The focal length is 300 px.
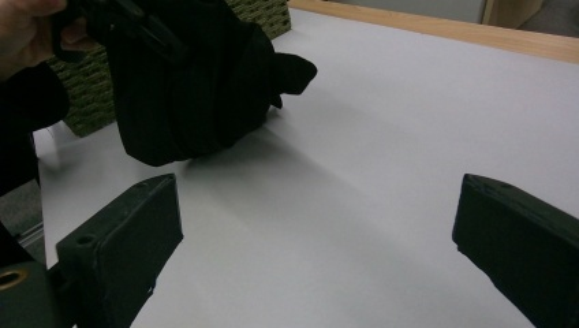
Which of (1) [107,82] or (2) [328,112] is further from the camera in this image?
(1) [107,82]

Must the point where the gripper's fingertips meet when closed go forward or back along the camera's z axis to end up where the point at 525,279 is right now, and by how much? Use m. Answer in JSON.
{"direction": "back", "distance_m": 0.044}

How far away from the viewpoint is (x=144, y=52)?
236mm

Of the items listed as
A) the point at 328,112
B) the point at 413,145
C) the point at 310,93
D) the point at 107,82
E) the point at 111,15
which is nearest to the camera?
the point at 111,15

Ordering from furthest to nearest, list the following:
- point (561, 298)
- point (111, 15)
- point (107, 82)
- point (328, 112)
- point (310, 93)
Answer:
point (107, 82) > point (310, 93) > point (328, 112) > point (111, 15) > point (561, 298)

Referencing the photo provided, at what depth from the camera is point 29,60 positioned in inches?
10.33

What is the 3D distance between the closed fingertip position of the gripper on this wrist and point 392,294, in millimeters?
112

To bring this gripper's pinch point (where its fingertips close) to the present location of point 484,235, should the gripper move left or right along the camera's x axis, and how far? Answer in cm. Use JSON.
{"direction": "right", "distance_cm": 4.3}

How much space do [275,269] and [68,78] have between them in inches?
13.85

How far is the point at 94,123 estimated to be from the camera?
399 millimetres

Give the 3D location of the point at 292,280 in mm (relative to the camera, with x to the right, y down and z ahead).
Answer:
(3, 78, 198)

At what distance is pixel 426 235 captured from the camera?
20.1cm

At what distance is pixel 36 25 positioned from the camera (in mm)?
242

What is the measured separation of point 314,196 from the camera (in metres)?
0.245

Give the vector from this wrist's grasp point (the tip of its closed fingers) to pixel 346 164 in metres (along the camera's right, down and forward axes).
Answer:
(0.042, -0.006, 0.151)

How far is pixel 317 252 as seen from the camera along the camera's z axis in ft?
0.686

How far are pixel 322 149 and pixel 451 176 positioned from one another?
0.111 metres

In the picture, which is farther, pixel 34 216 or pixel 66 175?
pixel 34 216

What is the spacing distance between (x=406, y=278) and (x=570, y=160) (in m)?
0.158

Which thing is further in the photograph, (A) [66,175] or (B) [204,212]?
(A) [66,175]

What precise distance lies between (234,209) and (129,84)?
136mm

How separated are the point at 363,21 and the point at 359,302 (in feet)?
1.548

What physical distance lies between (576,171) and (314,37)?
0.373m

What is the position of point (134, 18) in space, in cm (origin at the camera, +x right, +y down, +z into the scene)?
(-11.2, -10.6, 21.4)

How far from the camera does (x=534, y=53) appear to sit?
0.345 metres

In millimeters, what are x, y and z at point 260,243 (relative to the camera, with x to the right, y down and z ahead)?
(-22, 60, 224)

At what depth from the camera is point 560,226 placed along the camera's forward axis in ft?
0.203
